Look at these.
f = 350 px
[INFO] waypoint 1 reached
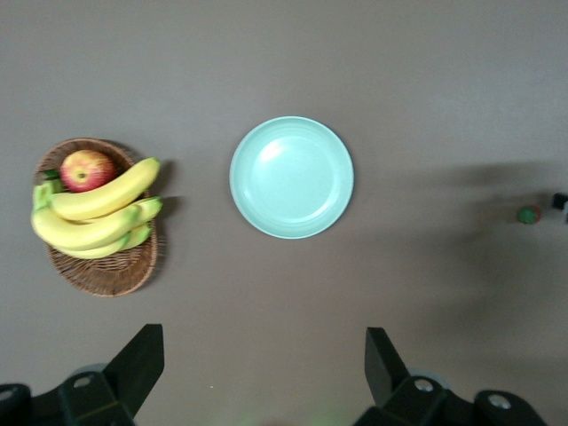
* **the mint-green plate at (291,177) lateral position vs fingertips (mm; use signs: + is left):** -17
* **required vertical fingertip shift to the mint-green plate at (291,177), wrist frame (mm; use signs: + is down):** -92
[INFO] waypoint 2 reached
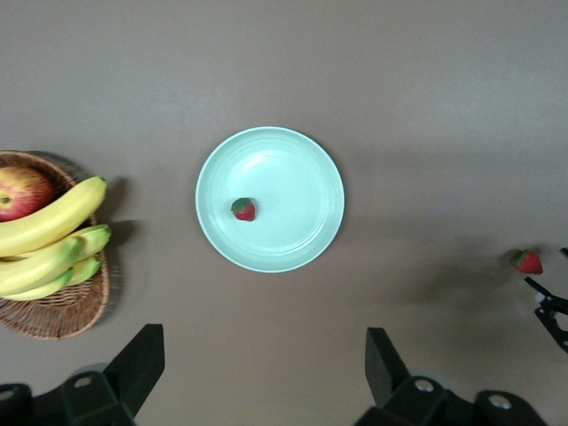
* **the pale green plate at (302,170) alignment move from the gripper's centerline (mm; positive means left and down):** [-31, -99]
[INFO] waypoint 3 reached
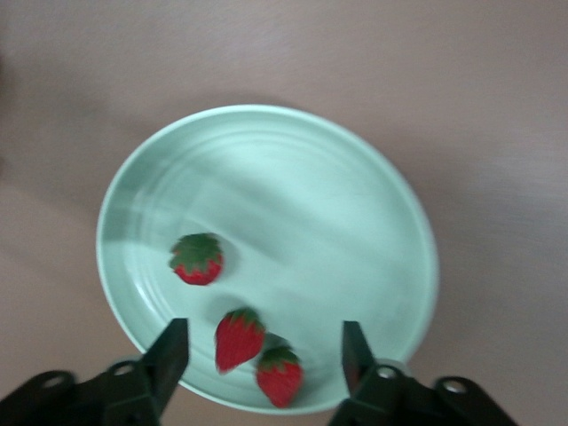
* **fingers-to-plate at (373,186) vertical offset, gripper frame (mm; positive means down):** -77
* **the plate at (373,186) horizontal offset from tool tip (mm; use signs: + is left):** -57
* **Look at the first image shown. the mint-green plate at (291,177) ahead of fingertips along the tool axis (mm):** 422
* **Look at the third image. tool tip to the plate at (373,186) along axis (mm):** 29
